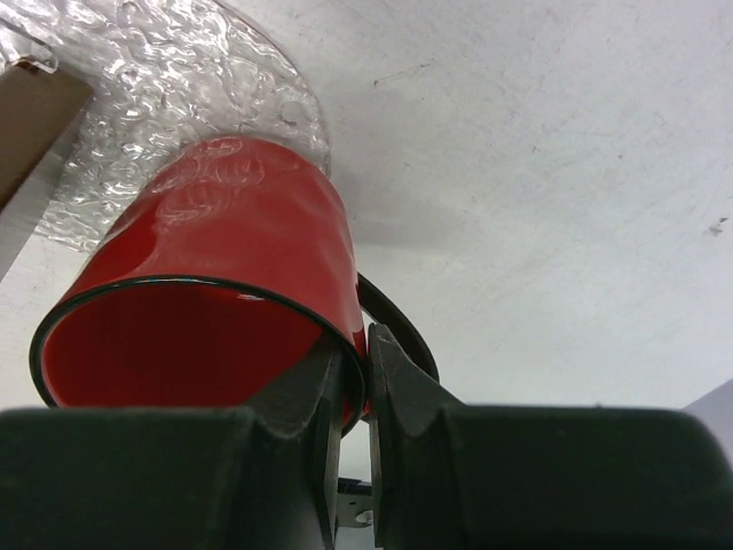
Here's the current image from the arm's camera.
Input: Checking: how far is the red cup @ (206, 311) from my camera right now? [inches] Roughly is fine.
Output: 7
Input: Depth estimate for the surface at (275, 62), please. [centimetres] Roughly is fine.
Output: 15
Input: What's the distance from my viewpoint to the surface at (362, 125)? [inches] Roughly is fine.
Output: 7
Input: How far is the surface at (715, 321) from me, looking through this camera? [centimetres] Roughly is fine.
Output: 30
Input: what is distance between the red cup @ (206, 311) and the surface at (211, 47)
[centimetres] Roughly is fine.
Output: 10
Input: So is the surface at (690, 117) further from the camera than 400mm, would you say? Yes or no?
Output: No
